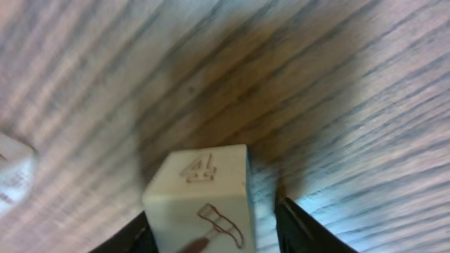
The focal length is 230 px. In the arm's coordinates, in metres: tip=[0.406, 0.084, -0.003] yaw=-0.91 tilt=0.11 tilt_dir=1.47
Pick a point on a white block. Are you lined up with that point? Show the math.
White block: at (199, 207)
Going straight down, the gripper lands at: (223, 202)
Gap right in the picture ≈ -0.005 m
Gap up in the picture ≈ 0.019 m (measured parallel to the ground, though from here the point appears below the landing spot)
Picture right, in the arm's axes = (cos(yaw), sin(yaw)) = (cos(-0.91), sin(-0.91)) = (0.614, -0.790)
Picture up, in the arm's axes = (-sin(yaw), cos(yaw)) = (0.790, 0.614)
Move = gap right × picture right + gap up × picture up = -0.005 × (0.614, -0.790) + 0.019 × (0.790, 0.614) = (0.012, 0.016) m
Goal = tip + move = (0.406, 0.084) + (0.012, 0.016) = (0.418, 0.100) m
Length of the move = √(0.012² + 0.016²) = 0.02000 m
Lined up (within 0.02 m)? 0.02000 ≥ 0.02, so no
